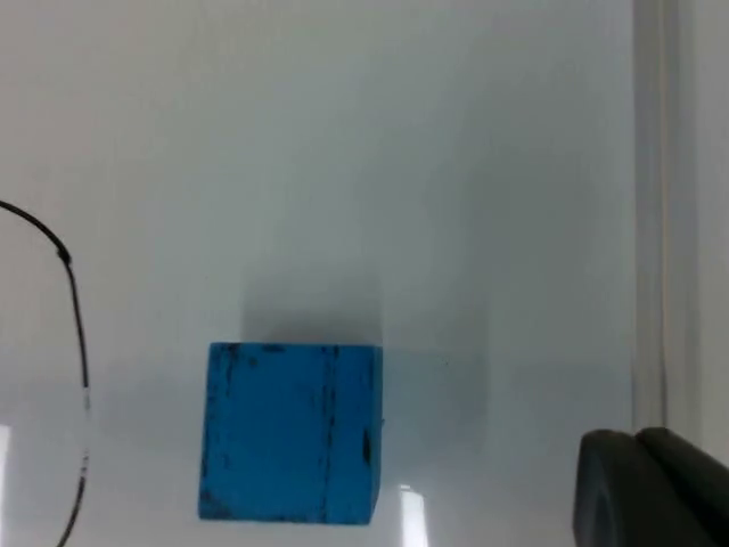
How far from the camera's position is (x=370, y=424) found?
0.196m

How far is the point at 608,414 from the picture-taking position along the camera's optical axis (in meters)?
0.240

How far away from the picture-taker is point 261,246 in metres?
0.257

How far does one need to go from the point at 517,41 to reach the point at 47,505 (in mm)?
241

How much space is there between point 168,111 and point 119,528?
0.155 meters

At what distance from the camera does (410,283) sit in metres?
0.251

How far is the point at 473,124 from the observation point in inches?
10.12

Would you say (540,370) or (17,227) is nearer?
(540,370)

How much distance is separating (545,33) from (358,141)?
0.080 metres

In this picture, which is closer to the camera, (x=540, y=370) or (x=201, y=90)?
(x=540, y=370)

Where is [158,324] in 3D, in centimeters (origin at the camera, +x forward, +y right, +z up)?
(25.6, -7.5, -1.1)

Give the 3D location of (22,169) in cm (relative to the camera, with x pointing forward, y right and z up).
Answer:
(26.9, -13.1, 4.8)

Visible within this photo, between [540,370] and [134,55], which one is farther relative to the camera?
[134,55]

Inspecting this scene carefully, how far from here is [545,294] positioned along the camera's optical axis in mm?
247

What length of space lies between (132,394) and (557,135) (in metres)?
0.181

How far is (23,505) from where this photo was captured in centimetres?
25.2

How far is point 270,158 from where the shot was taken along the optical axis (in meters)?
0.262

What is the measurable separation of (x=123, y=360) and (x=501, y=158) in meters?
0.157

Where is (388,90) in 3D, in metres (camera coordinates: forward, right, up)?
(0.261, 0.010, 0.076)

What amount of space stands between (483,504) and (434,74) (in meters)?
0.156

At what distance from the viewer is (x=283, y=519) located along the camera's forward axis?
194 millimetres
